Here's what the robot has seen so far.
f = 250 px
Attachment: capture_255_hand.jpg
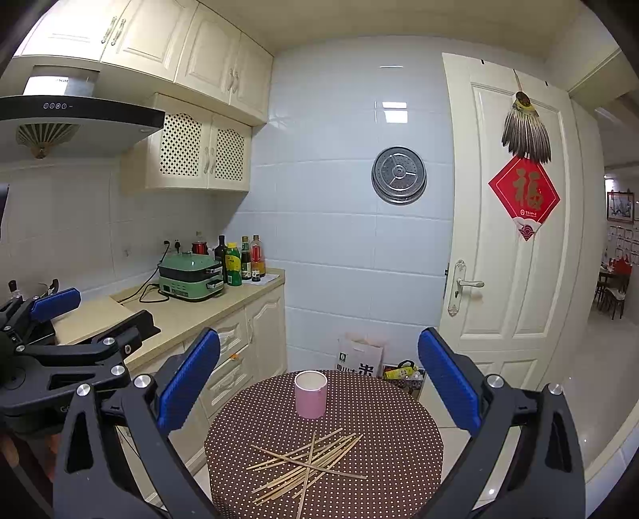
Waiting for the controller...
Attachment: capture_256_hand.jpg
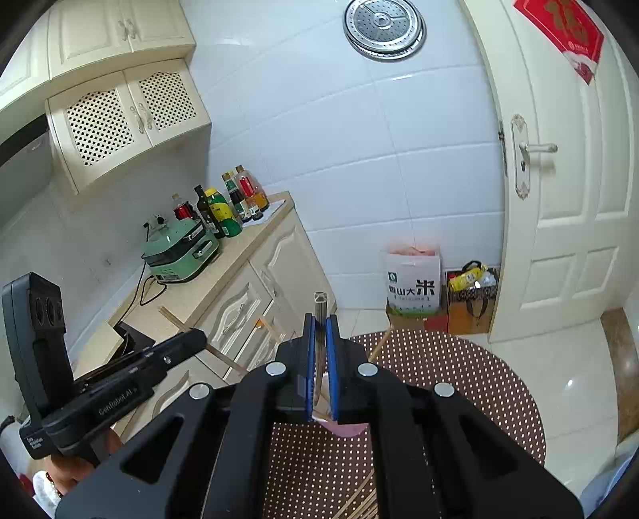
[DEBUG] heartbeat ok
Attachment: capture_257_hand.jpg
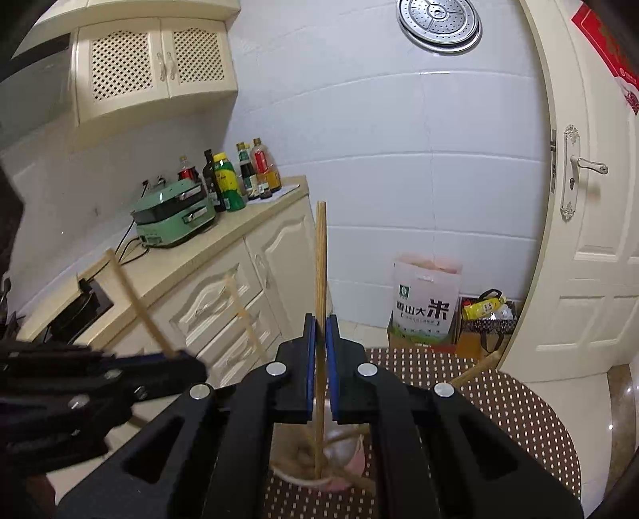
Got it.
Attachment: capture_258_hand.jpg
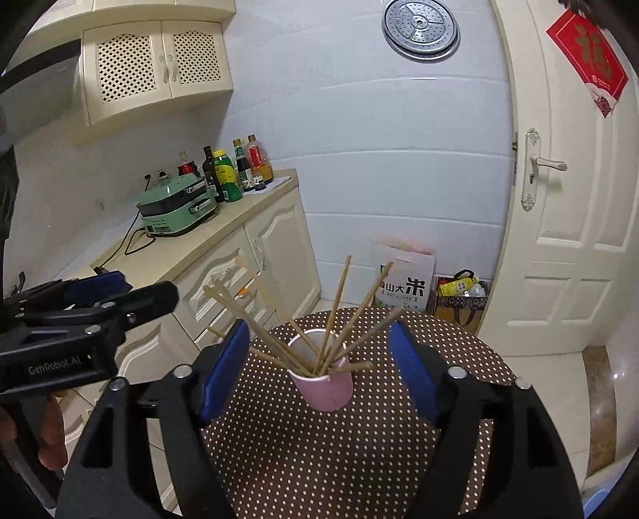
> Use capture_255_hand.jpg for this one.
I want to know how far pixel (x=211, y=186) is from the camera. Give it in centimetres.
approximately 109 centimeters
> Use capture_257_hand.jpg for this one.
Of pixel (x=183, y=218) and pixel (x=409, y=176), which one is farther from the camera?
pixel (x=409, y=176)
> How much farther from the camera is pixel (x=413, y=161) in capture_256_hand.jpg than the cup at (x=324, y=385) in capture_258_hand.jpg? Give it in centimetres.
53 centimeters
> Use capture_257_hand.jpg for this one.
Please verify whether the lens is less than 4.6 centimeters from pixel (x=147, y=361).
no
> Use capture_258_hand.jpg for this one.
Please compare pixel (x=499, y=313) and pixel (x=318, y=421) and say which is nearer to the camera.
pixel (x=318, y=421)
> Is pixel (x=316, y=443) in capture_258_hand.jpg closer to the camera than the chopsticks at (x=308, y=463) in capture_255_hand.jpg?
yes
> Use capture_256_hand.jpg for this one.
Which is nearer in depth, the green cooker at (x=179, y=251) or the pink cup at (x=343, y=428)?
the pink cup
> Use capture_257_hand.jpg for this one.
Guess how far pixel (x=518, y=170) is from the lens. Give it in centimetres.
approximately 54 centimeters
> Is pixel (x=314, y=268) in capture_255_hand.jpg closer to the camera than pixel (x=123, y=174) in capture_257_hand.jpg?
no
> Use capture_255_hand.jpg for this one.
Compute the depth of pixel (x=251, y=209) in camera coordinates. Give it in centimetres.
approximately 140 centimeters
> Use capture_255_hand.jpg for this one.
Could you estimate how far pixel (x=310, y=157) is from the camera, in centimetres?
approximately 122 centimeters
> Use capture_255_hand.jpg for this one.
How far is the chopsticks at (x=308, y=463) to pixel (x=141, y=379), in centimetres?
approximately 47 centimeters
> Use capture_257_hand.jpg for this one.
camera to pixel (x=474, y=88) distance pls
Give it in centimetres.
approximately 48 centimeters
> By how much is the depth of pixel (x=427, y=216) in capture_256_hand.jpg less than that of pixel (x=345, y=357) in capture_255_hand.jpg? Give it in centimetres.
30 centimeters
